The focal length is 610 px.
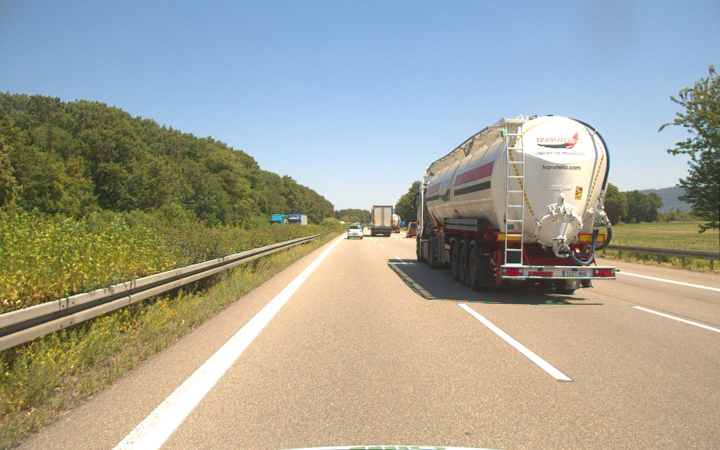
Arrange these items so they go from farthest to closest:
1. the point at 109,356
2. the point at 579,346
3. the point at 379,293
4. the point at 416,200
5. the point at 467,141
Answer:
the point at 416,200
the point at 467,141
the point at 379,293
the point at 579,346
the point at 109,356

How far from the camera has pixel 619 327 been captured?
9.37m

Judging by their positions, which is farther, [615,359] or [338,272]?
[338,272]

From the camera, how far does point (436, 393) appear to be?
5561 millimetres

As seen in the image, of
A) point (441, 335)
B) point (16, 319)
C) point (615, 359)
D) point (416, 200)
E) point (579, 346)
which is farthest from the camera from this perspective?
point (416, 200)

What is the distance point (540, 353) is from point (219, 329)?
4.47 m

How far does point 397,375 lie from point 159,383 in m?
2.33

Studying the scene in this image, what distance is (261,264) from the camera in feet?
64.7

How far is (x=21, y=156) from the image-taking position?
73.3 m

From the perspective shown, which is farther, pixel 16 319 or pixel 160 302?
pixel 160 302

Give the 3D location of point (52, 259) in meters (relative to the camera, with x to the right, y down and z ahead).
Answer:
(-3.07, 0.36, 5.92)

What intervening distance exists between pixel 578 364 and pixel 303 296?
7.26 metres

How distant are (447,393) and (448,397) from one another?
107mm

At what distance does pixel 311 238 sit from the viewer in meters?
42.6

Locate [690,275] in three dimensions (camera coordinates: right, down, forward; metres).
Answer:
(10.55, 1.68, 19.68)

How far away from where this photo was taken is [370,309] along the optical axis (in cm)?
1118

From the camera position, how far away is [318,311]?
1076 cm

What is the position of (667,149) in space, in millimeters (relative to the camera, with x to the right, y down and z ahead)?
(17193, -3922, 34527)

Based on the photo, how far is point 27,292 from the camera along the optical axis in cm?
555

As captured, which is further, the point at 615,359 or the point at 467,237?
the point at 467,237

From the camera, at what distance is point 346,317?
10.1 meters

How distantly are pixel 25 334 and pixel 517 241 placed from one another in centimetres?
862

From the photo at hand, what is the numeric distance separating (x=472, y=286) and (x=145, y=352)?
9382mm
